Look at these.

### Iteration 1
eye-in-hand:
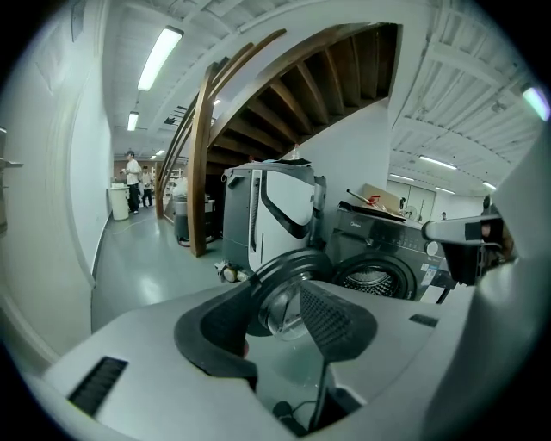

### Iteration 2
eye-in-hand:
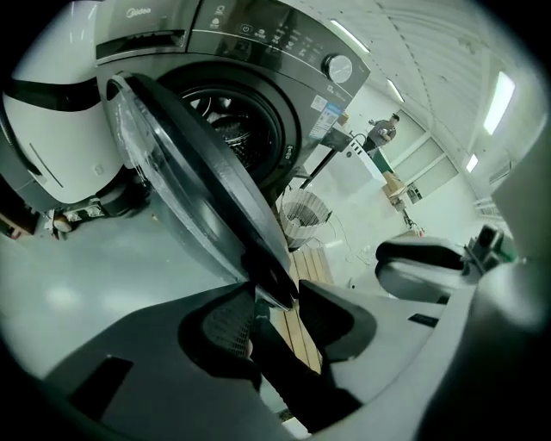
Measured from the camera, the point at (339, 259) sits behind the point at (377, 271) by 4 ft.
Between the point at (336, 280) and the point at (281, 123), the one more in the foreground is the point at (281, 123).
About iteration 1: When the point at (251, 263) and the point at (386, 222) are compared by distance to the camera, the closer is the point at (386, 222).
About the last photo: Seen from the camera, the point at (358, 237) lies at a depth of 6 ft.
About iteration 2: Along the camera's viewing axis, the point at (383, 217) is 8 ft out.
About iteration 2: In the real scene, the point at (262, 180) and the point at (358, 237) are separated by 6 ft, point to point.
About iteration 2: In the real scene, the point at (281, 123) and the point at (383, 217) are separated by 11 ft, point to point.
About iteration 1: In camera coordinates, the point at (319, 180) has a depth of 5 ft.
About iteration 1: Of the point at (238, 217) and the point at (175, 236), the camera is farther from the point at (175, 236).
